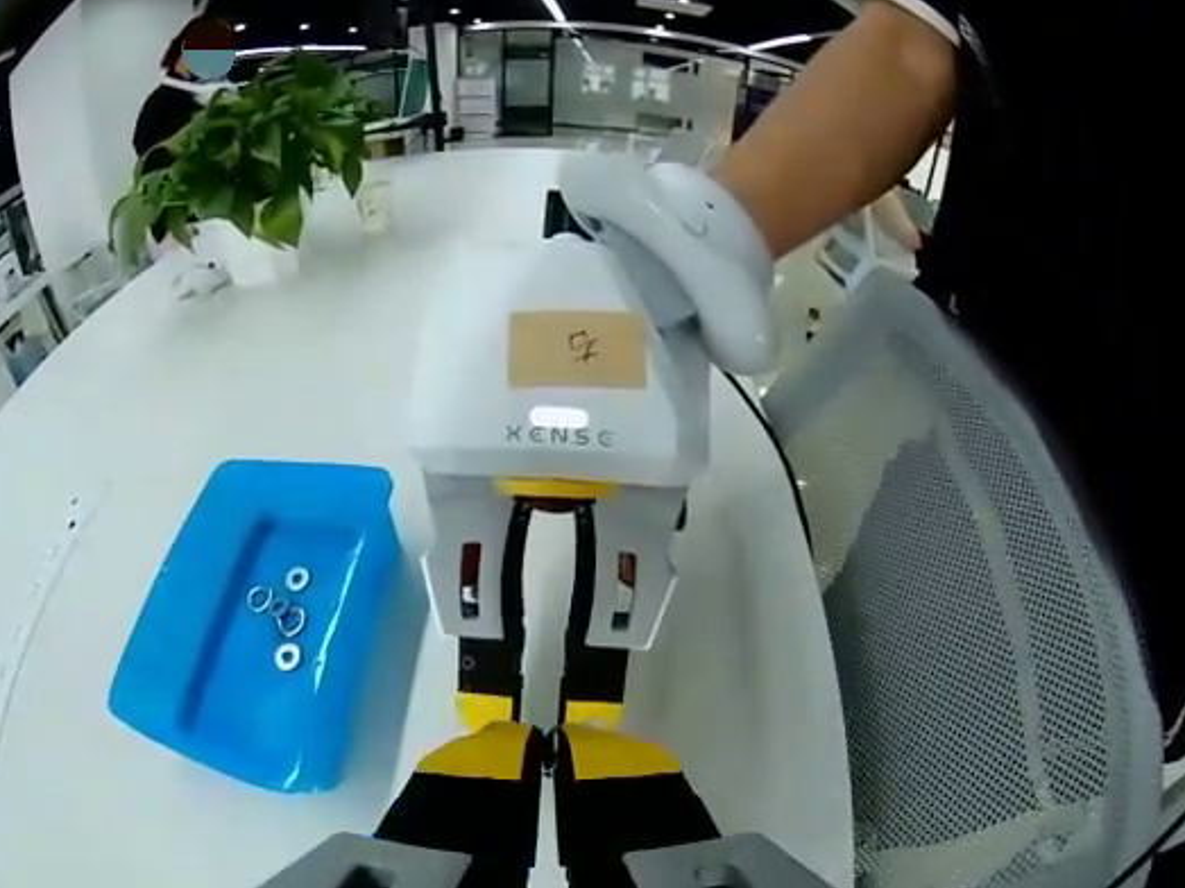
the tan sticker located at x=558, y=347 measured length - 2.5 centimetres
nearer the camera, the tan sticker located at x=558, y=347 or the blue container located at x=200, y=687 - the tan sticker
